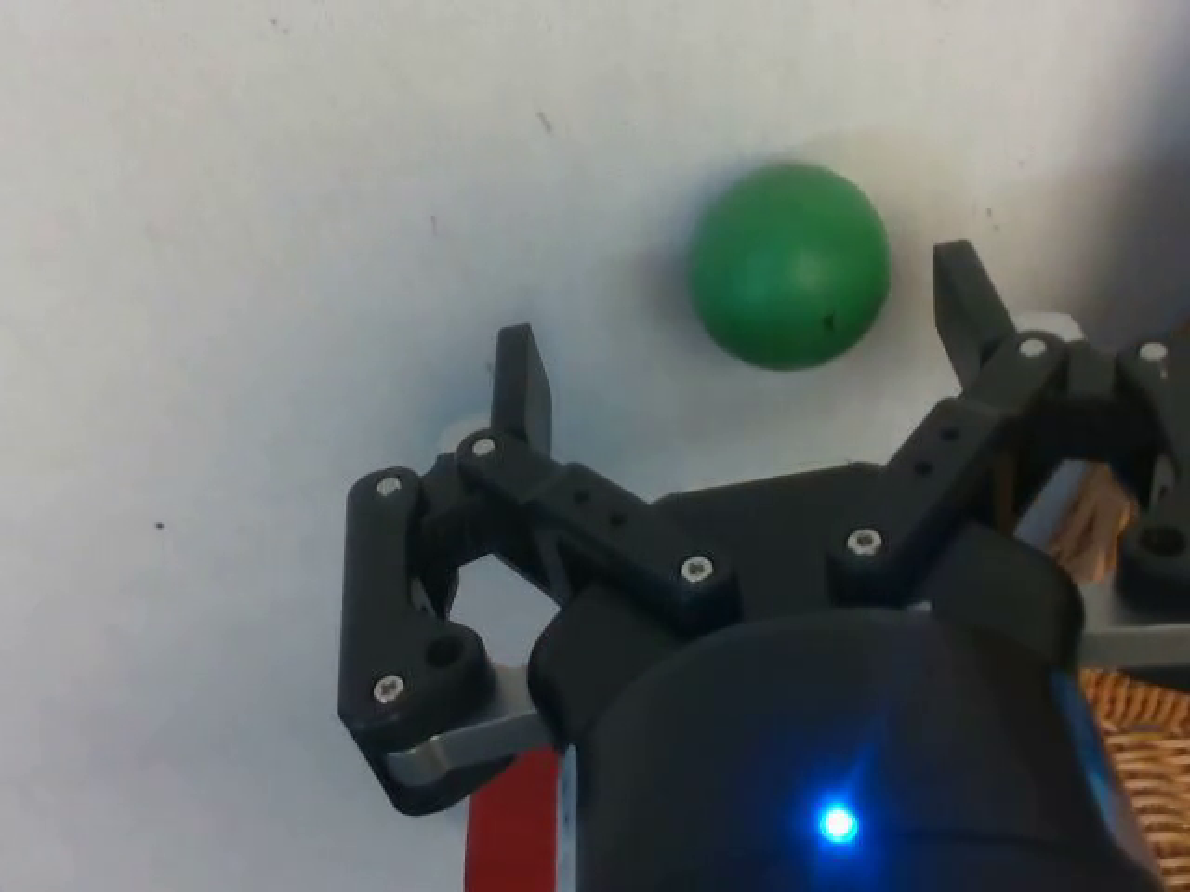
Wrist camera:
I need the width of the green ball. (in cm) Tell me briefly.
To fit around the green ball, the fingers should spread 4.2 cm.
